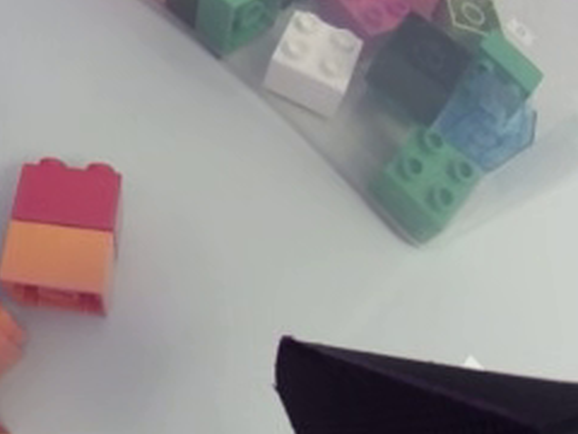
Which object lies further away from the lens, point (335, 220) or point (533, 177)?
point (335, 220)
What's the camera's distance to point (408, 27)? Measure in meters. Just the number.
0.140
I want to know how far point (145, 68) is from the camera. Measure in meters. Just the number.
0.216
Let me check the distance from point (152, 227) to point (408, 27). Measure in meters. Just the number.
0.110
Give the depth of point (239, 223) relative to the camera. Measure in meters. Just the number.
0.199
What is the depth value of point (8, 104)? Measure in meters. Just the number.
0.193
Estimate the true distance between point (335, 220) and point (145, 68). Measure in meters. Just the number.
0.099
